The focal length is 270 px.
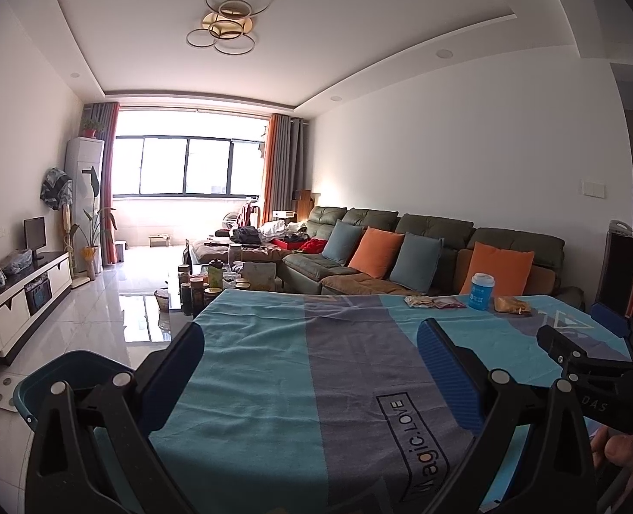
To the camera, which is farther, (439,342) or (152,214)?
(152,214)

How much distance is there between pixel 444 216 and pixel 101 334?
2.841 metres

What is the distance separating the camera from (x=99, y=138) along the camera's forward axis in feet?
7.761

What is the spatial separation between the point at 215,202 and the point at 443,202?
3.752 m

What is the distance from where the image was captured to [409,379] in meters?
0.290

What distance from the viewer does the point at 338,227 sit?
8.689ft

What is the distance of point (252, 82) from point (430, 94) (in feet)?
6.966

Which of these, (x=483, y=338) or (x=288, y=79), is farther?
(x=288, y=79)

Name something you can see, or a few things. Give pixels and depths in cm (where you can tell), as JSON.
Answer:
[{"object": "teal bin", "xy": [63, 373]}, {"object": "cluttered coffee table", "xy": [222, 279], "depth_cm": 126.0}, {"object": "white TV cabinet", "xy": [11, 309]}]

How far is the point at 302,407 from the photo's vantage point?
23.7cm

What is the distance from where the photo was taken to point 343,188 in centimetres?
325.8

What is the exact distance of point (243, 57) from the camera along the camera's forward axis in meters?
2.057

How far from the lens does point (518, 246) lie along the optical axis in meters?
1.299

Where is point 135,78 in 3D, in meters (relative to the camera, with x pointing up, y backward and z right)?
(2.110, -2.051, -2.158)

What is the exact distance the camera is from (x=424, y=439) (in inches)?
7.42

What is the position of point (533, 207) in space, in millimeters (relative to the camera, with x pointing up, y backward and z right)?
(319, -1322, 1478)

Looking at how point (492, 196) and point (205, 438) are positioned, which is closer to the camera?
point (205, 438)

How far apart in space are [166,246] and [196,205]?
2.947ft
